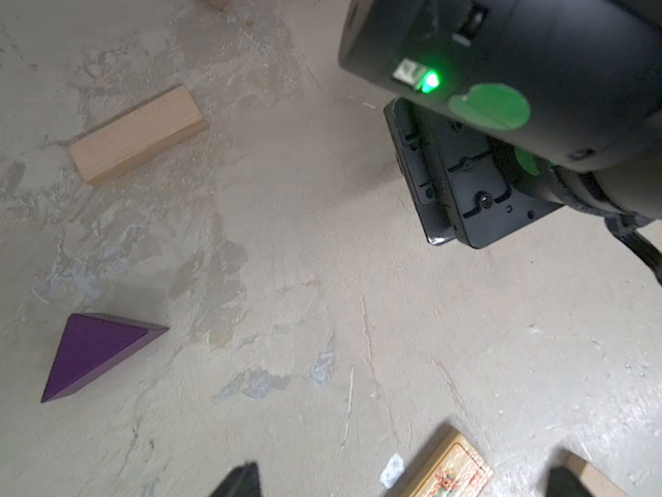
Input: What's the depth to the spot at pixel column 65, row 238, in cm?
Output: 30.0 centimeters
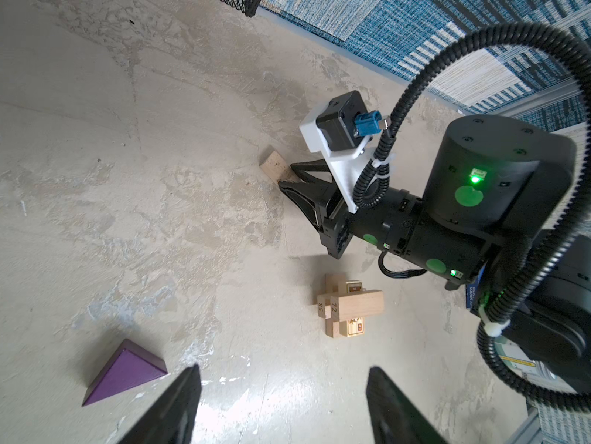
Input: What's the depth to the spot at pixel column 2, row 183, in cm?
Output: 18.3 centimeters
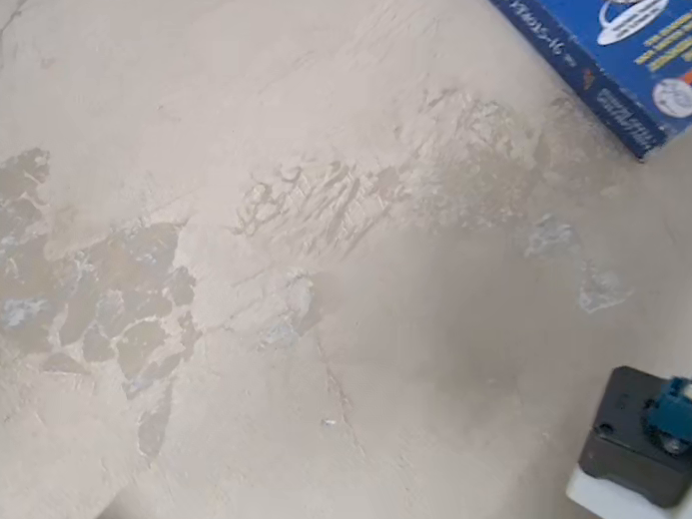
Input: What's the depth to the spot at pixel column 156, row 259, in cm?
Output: 34.3 centimeters
